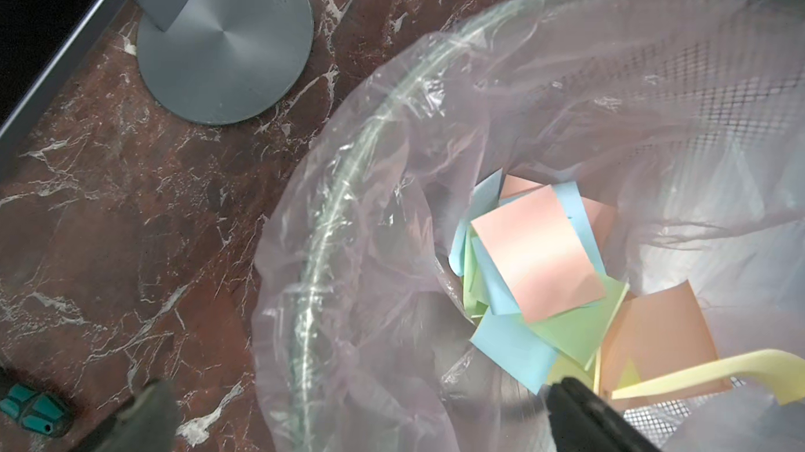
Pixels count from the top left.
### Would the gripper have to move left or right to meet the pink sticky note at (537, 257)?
right

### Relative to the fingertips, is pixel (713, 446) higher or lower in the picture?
lower

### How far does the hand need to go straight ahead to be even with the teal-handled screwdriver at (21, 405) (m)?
0.161

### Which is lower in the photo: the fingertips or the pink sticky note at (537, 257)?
the fingertips

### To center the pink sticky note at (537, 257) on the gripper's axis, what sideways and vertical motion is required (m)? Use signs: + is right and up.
(0.119, -0.077)

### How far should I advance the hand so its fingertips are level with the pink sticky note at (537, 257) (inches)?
5.8

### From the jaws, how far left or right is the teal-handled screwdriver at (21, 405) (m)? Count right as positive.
-0.305

